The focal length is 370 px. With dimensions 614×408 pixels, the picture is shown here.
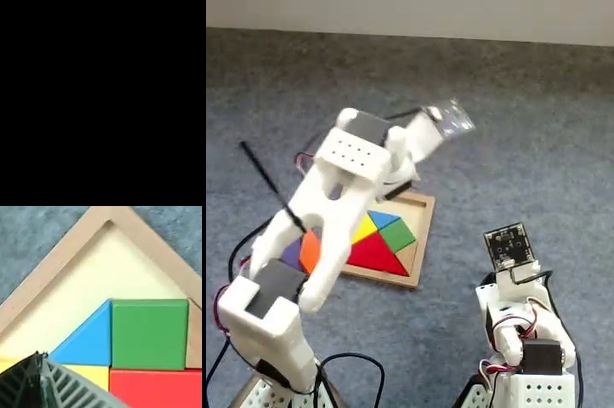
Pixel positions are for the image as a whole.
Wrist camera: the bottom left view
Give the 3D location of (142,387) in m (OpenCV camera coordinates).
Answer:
(0.021, 0.041, 0.191)

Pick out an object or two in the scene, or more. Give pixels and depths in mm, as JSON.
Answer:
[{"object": "tray", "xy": [43, 274], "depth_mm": 182}, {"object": "blue triangle", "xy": [87, 340], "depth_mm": 186}]

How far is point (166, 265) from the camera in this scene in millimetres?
177

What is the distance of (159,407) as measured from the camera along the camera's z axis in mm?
195

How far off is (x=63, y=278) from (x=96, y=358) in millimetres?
44

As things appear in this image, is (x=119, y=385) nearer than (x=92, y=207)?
No

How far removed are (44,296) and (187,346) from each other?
0.07 meters

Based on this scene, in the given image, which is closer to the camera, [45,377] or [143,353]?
[45,377]

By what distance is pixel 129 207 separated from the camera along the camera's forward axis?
0.18 m

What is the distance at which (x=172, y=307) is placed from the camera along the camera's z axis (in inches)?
7.10

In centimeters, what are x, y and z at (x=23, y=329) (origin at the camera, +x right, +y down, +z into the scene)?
(-4.1, 1.2, 19.4)

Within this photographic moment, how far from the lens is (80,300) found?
0.618ft

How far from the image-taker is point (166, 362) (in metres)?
0.19

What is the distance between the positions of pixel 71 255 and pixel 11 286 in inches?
1.45

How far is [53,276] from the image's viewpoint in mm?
182

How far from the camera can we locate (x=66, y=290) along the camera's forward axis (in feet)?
0.61

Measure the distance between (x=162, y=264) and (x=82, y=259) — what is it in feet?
0.12

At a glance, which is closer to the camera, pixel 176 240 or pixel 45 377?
pixel 45 377
